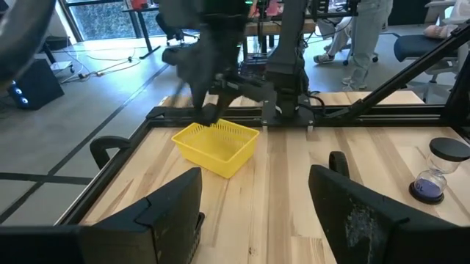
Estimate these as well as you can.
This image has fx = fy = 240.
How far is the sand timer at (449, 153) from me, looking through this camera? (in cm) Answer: approx. 32.4 cm
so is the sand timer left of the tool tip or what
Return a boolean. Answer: false
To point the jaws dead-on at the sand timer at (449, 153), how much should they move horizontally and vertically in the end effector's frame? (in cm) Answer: 28.3 cm to the right, 8.0 cm down
